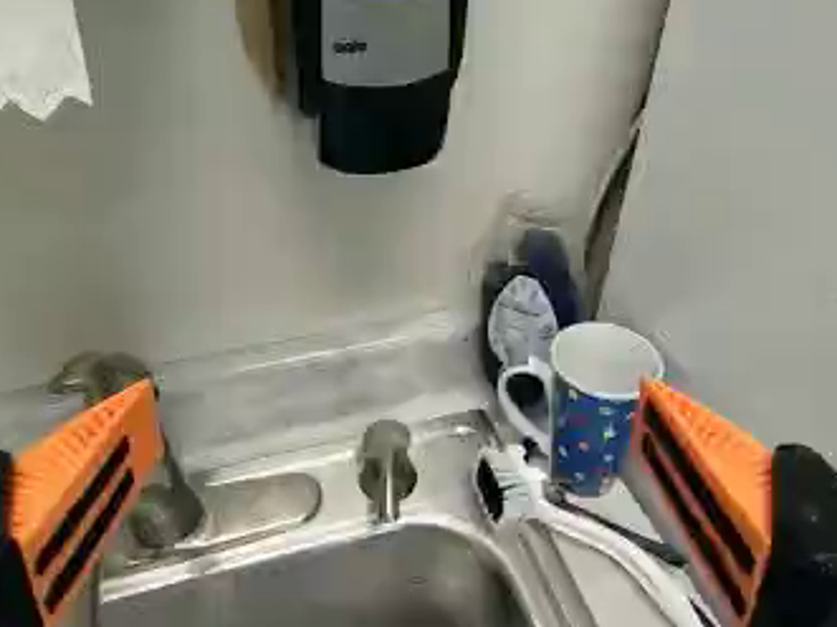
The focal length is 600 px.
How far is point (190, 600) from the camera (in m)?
0.496
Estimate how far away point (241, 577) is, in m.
0.502
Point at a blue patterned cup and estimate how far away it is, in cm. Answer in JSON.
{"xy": [600, 367], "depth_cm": 48.3}
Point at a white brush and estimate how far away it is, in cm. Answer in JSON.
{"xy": [509, 489], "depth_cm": 50.0}
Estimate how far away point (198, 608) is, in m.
0.501
